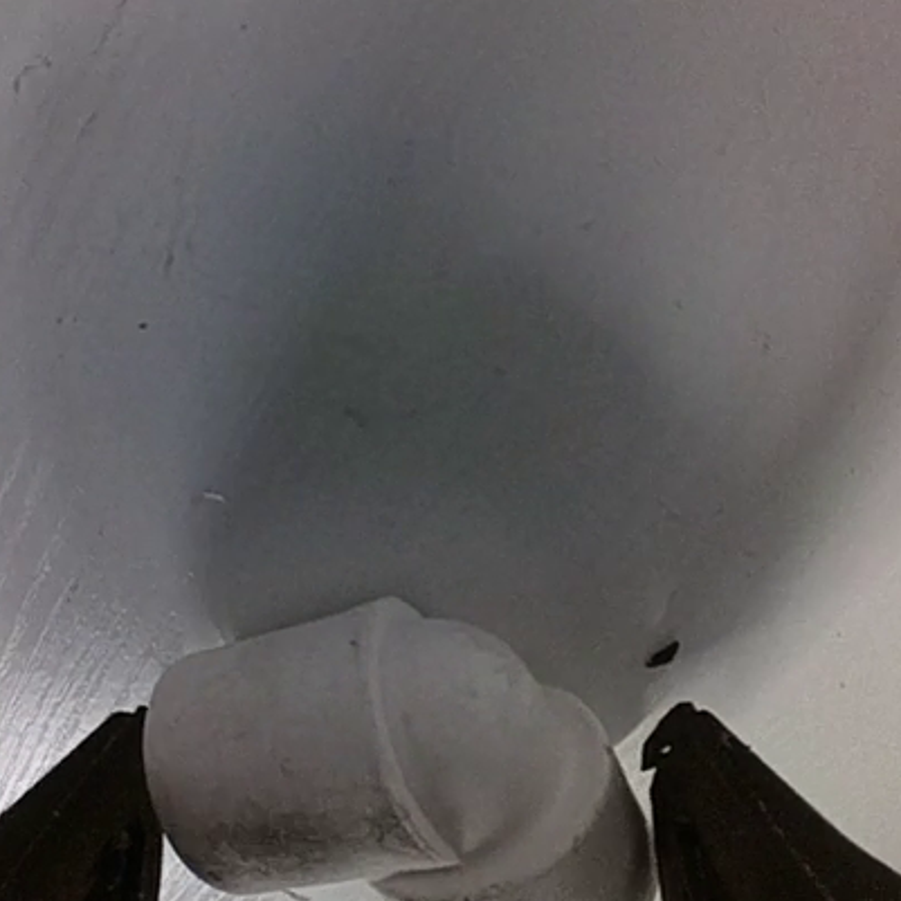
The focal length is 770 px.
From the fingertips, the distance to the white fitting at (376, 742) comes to 0.028 meters.
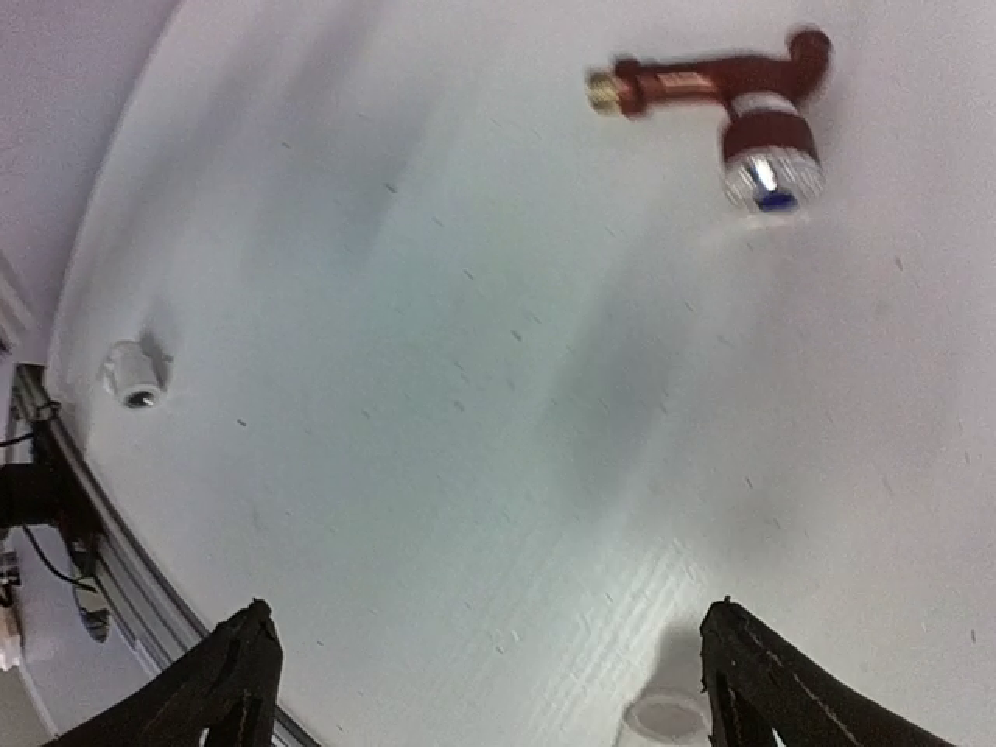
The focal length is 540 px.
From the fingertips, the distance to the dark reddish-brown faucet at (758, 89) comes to 0.200 meters.
